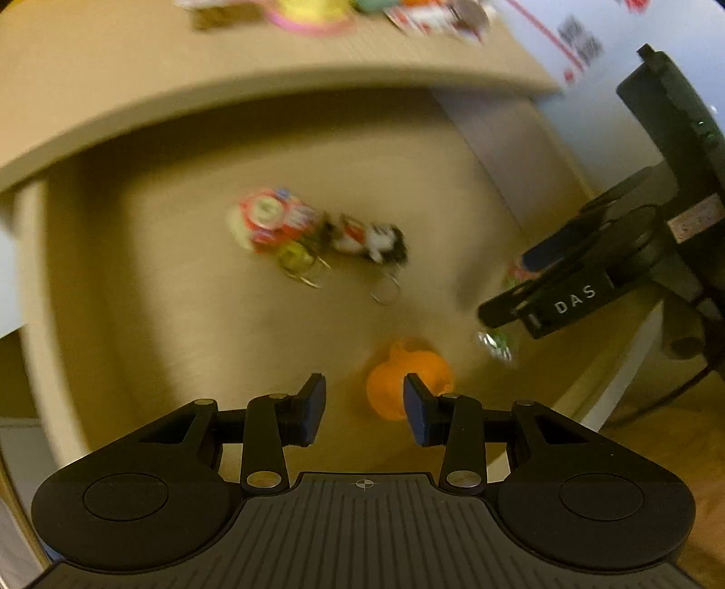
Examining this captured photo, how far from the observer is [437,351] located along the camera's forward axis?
0.262 meters

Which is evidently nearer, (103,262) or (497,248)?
(103,262)

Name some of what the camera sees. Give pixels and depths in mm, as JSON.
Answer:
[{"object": "figurine keychain", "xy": [372, 236], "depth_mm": 239}, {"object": "open drawer", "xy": [158, 295], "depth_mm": 202}, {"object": "yellow smiley keychain", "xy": [295, 258], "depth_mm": 233}]

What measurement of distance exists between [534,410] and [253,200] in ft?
0.718

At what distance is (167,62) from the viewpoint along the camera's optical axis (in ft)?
0.380

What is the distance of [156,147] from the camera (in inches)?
8.75

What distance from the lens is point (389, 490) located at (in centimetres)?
5.9

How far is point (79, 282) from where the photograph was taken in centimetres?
14.9

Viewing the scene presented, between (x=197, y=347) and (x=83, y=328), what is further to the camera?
(x=197, y=347)

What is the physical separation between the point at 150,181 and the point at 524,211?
13.81 inches

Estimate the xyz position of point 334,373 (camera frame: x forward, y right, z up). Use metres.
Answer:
(0.233, -0.020, -0.050)

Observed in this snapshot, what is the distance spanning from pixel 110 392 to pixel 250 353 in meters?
0.098

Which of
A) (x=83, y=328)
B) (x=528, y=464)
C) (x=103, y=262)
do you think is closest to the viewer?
(x=528, y=464)

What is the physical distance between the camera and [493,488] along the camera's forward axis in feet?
0.188

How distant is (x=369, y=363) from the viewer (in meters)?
0.243

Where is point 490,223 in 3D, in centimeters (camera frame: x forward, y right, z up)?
(31.7, 12.8, 7.9)

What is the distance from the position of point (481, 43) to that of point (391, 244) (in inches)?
8.08

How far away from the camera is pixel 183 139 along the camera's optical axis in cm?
23.3
